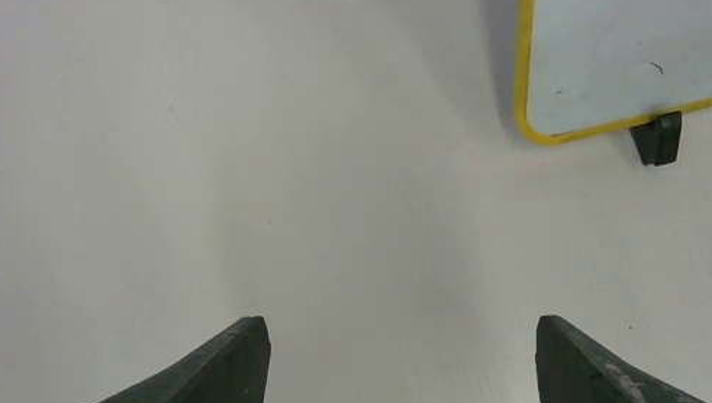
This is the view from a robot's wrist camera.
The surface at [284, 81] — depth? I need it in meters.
0.36
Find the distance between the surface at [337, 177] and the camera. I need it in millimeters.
344
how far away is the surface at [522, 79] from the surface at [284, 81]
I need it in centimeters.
13
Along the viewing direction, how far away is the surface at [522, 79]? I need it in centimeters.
30
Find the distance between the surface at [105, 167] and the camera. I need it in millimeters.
337
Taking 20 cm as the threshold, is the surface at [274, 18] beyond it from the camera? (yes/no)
yes
